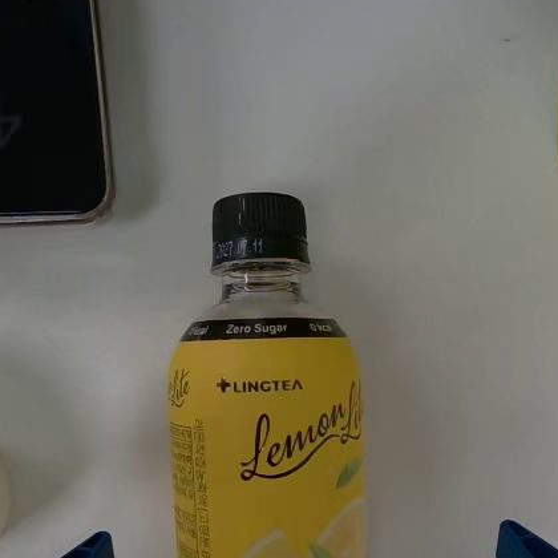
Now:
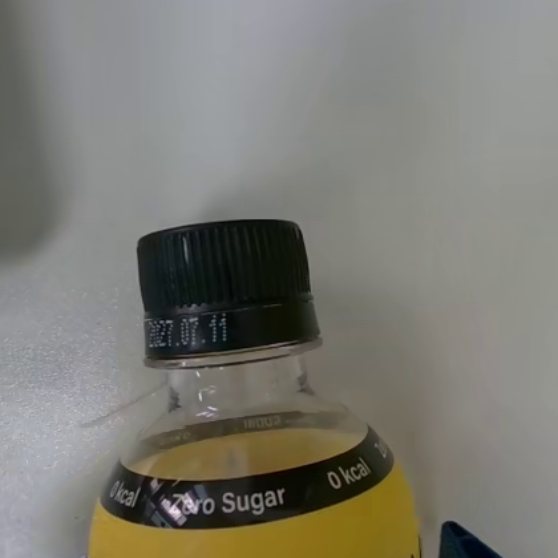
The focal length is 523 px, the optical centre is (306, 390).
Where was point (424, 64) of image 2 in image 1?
[382, 128]
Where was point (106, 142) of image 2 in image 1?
[188, 157]
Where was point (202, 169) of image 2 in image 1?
[243, 178]
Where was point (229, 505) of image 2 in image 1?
[258, 329]
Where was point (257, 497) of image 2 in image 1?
[272, 327]
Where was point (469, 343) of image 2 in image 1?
[405, 301]
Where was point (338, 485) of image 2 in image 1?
[314, 330]
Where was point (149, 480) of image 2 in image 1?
[213, 322]
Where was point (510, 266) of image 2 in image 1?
[433, 254]
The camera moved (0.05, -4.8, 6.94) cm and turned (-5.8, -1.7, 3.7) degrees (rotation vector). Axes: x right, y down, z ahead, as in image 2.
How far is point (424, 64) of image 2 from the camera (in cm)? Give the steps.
Match in image 1: (382, 128)
Lens distortion: small
With the camera's turn undone = (382, 128) rotated by (5.8, 1.7, -3.7) degrees = (383, 51)
Shift in x = 383 − 424 = -41 px
Pixels from centre = 383 − 306 = 77 px
Depth = (focal length × move right − pixels from centre × move ahead) ÷ shift = (523 × 0.05 − 77 × 6.94) ÷ (-41) = (26.15 − 534.38) ÷ (-41) = -508.23 ÷ (-41) = 12.4 cm
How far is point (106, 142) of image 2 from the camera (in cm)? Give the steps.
Match in image 1: (188, 157)
Lens distortion: small
With the camera's turn undone = (188, 157) rotated by (5.8, 1.7, -3.7) degrees = (181, 100)
Shift in x = 181 − 106 = 75 px
Pixels from centre = 181 − 306 = -125 px
Depth = (focal length × move right − pixels from centre × move ahead) ÷ shift = (523 × 0.05 − (-125) × 6.94) ÷ 75 = (26.15 − (-867.5)) ÷ 75 = 893.65 ÷ 75 = 11.9 cm
